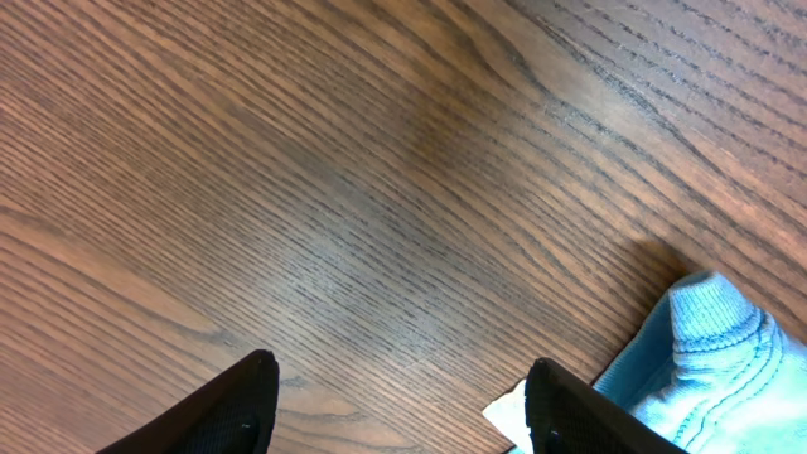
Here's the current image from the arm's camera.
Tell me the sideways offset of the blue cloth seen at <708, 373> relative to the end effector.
right 96 millimeters
